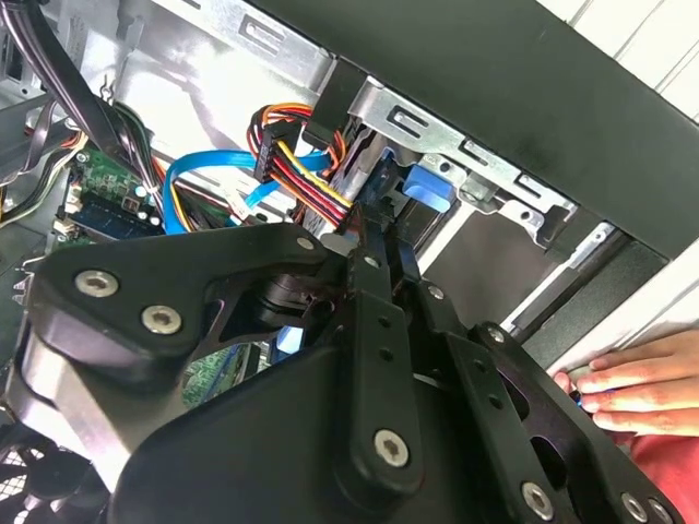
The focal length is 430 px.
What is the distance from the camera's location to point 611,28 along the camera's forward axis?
0.27 metres

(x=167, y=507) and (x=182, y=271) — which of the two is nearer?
(x=167, y=507)

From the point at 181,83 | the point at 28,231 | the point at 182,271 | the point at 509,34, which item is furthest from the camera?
the point at 28,231

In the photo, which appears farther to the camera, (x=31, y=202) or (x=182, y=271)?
(x=31, y=202)

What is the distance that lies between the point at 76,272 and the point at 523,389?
0.10 m

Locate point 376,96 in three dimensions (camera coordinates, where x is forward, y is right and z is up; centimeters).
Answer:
(12.4, 0.8, 4.7)

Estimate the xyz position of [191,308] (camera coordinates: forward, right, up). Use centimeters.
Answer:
(7.7, -2.8, -0.9)

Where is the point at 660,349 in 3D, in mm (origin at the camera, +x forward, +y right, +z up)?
(390, 285, -83)

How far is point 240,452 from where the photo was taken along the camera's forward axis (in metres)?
0.06

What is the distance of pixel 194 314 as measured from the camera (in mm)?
76

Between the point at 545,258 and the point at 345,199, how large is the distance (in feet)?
0.27

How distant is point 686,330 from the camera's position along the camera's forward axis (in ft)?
1.31

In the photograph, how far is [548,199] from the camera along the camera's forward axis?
0.14m

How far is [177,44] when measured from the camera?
271mm

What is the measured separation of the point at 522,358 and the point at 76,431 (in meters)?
0.10

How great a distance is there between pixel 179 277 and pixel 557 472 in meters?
0.09

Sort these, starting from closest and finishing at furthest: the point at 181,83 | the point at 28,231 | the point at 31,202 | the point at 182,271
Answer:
the point at 182,271, the point at 181,83, the point at 31,202, the point at 28,231

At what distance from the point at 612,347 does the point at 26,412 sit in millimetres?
462

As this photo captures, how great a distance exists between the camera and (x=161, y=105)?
0.29m

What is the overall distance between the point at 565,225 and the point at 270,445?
12.6cm

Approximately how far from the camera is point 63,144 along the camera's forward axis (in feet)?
0.87

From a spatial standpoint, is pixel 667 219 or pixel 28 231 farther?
pixel 28 231

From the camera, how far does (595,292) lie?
15.5 cm
